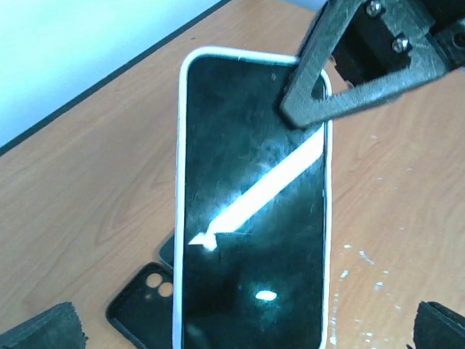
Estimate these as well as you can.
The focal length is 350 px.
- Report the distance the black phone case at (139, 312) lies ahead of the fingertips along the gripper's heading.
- 19.5 cm.
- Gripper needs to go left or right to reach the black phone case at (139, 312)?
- Left.
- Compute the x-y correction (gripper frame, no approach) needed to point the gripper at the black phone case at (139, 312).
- Left by 10.7 cm, down by 17.9 cm.
